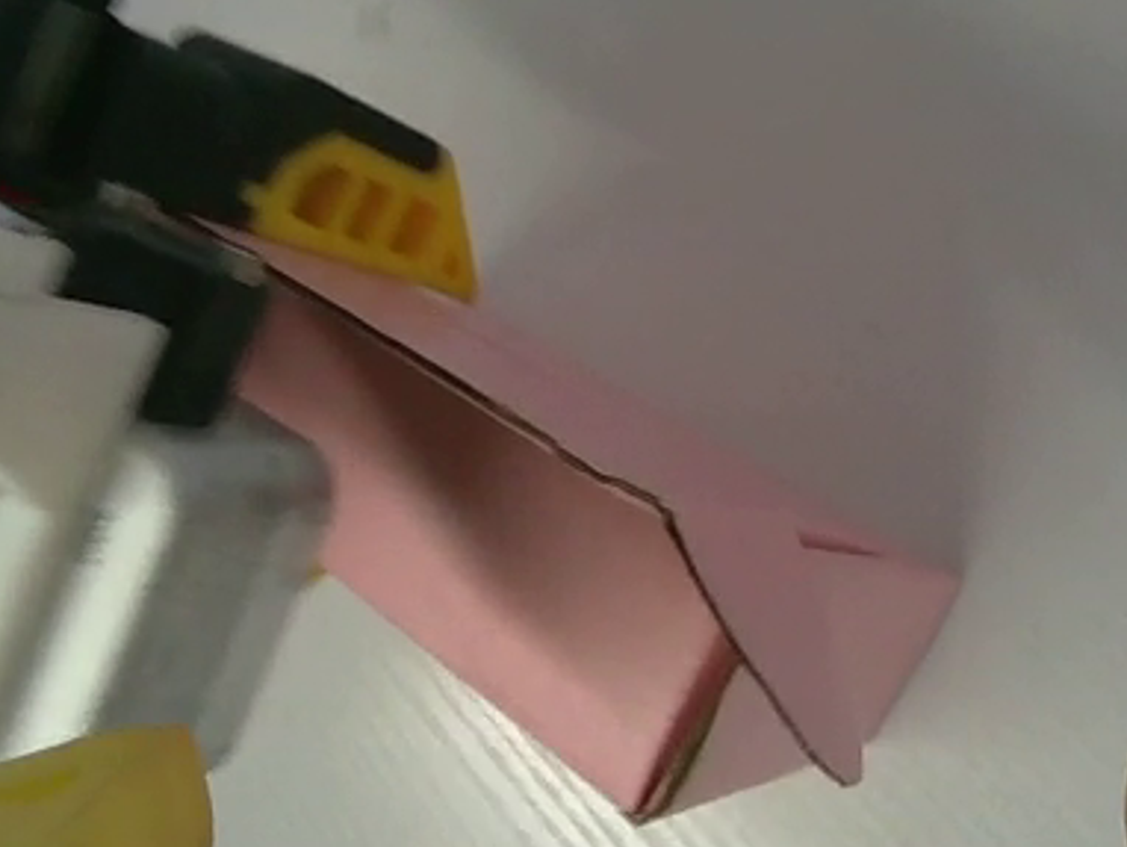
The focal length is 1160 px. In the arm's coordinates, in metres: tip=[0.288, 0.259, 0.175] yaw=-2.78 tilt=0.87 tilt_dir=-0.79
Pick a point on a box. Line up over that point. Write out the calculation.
Box: pixel (579, 559)
Spot straight below the gripper: (1000, 721)
Error right in the image ≈ -0.033 m
Error up in the image ≈ 0.022 m
Image right, in the arm's axes = (cos(yaw), sin(yaw)) = (cos(-2.78), sin(-2.78)) = (-0.935, -0.354)
Image up, in the arm's axes = (-sin(yaw), cos(yaw)) = (0.354, -0.935)
Move = error right · image right + error up · image up = -0.033 · (-0.935, -0.354) + 0.022 · (0.354, -0.935) = (0.039, -0.009) m
Target = tip + move = (0.288, 0.259) + (0.039, -0.009) = (0.327, 0.250) m
Distance to move = √(0.039² + (-0.009)²) = 0.040 m
Lined up before moving (within 0.02 m)? 0.040 ≥ 0.02, so no
